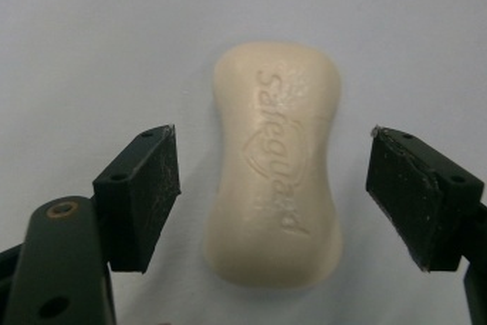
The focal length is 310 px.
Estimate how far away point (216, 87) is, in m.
0.123
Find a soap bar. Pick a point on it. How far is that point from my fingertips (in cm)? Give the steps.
Where the fingertips would meet: at (267, 141), depth ≈ 10.8 cm
Soap bar: at (273, 236), depth ≈ 10.4 cm
Ahead = object depth − fingertip depth = 10.4 − 10.8 = -0.4 cm
Right of the fingertips ≈ 0.2 cm
Down from the fingertips ≈ 3.2 cm
Total distance = √(ahead² + right² + down²) = √((-0.4)² + 0.2² + 3.2²) = 3.2 cm
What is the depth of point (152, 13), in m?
0.145
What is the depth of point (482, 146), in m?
0.149
